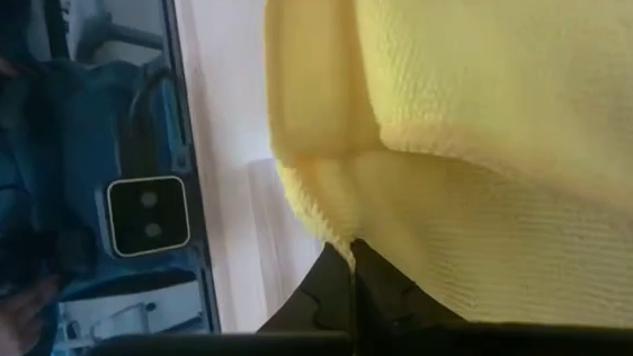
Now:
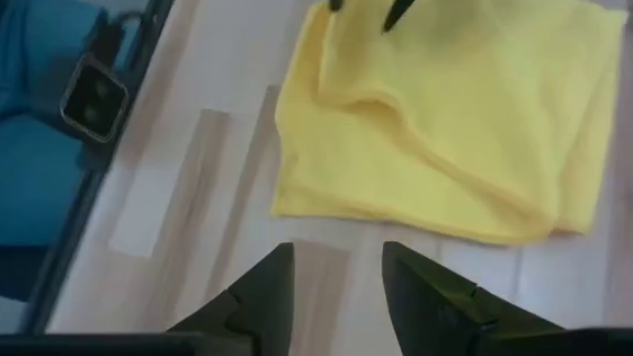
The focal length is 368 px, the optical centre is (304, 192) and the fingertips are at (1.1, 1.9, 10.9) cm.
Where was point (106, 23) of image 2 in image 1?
[125, 127]
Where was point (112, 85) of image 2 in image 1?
[161, 184]
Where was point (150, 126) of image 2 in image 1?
[218, 198]
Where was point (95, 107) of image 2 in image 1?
[153, 220]
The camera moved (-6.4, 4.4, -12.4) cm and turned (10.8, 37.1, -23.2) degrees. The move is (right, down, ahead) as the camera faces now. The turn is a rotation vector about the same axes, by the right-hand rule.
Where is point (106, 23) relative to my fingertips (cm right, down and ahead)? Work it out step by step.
In image 1: (125, 127)
Lens distortion: small
Without the rotation = (125, 127) rotated by (-10.8, -37.1, 23.2) degrees = (-288, -15)
Shift in x = -288 - 106 = -394 px
Pixels from centre = -288 - 304 = -592 px
Depth = (focal length * move right - pixels from centre * move ahead) / shift = (368 * (-6.4) - (-592) * (-12.4)) / (-394) = (-2355.2 - 7340.8) / (-394) = -9696 / (-394) = 24.6 cm
Right of the camera ≈ -13.4 cm
Down from the camera ≈ -11.4 cm
From the fingertips = (right, down, depth) - fingertips = (-13.4, -11.4, 24.6) - (1.1, 1.9, 10.9) = (-14.5, -13.3, 13.7) cm
Would closing now pinch that exact spot? no
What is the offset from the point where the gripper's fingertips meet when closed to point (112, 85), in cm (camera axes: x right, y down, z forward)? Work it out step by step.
In image 1: (161, 184)
Lens distortion: small
Without the rotation = (161, 184) rotated by (-10.8, -37.1, 23.2) degrees = (-265, 104)
Shift in x = -265 - 112 = -377 px
Pixels from centre = -265 - 304 = -569 px
Depth = (focal length * move right - pixels from centre * move ahead) / shift = (368 * (-6.4) - (-569) * (-12.4)) / (-377) = (-2355.2 - 7055.6) / (-377) = -9410.8 / (-377) = 25.0 cm
Right of the camera ≈ -13.2 cm
Down from the camera ≈ -7.3 cm
From the fingertips = (right, down, depth) - fingertips = (-13.2, -7.3, 25.0) - (1.1, 1.9, 10.9) = (-14.3, -9.2, 14.1) cm
Would closing now pinch that exact spot? no
